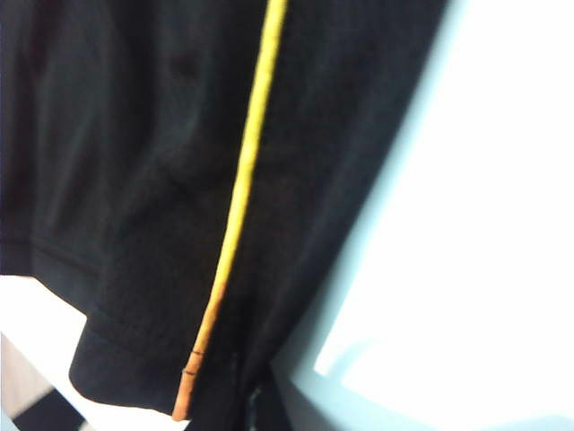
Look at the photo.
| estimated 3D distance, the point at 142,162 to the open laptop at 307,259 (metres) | Not in the image |
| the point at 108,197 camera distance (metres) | 0.139 |
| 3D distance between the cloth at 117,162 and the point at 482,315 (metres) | 0.114 |
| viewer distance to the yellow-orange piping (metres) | 0.102 |
